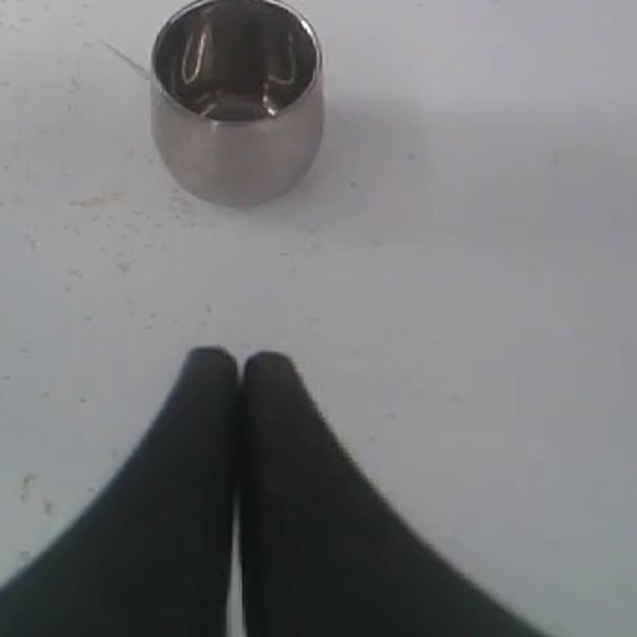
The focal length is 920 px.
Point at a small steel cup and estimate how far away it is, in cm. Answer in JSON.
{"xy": [237, 56], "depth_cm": 40.4}
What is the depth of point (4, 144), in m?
0.438
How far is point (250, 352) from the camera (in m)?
0.381
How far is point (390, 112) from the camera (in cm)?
44.1
